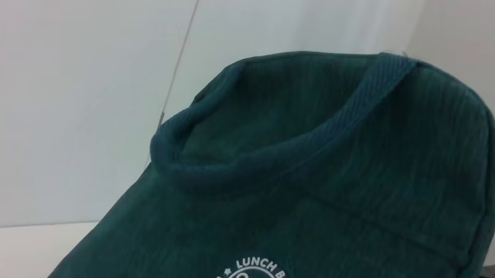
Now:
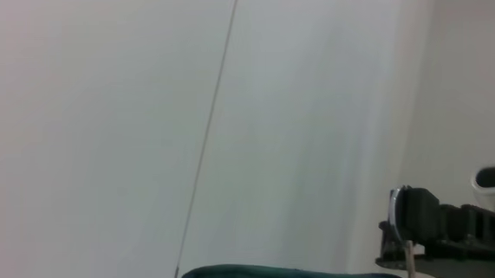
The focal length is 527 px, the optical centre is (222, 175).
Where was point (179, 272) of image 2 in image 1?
[165, 115]
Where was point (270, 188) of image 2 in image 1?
[267, 45]
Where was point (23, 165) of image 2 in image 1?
out of view
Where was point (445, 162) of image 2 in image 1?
[447, 52]
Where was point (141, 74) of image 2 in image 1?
out of view
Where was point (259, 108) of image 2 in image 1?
out of view
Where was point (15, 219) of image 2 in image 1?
out of view
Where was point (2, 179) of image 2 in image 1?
out of view
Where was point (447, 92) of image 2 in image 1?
out of view
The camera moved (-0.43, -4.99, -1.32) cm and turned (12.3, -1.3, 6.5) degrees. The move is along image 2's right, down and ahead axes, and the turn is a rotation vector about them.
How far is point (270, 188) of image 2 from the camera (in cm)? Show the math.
Match in image 1: (267, 45)
Lens distortion: small
Without the rotation = (267, 45) rotated by (-12.3, 1.3, -6.5) degrees = (269, 156)
Disparity in y = 156 - 188 = -32 px
Pixels from centre = 156 - 175 = -19 px
Depth = (focal length * move down - pixels from centre * move ahead) / disparity = (527 * (-4.99) - (-19) * (-1.32)) / (-32) = (-2629.73 - 25.08) / (-32) = -2654.81 / (-32) = 83.0 cm
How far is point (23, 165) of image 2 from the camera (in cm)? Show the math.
Match in image 1: out of view, so can't triangulate
Depth by eye: about 44.0 cm
